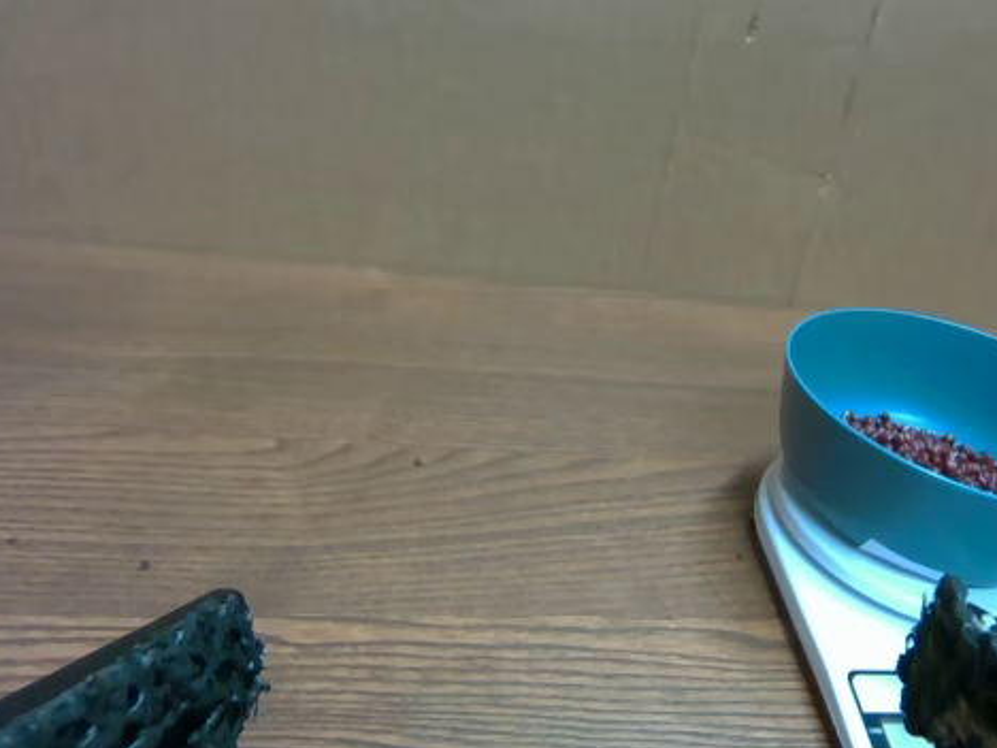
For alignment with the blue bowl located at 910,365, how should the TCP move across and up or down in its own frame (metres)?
Right by 0.177 m / down by 0.091 m.
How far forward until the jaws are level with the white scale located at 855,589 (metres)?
0.163 m.
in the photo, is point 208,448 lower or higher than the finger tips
Higher.
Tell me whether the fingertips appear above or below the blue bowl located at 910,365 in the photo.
Below.
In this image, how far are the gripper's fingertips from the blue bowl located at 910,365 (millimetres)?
350 mm.
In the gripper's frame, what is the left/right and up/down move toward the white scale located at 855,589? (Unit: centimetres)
Right by 11.3 cm / down by 14.2 cm.
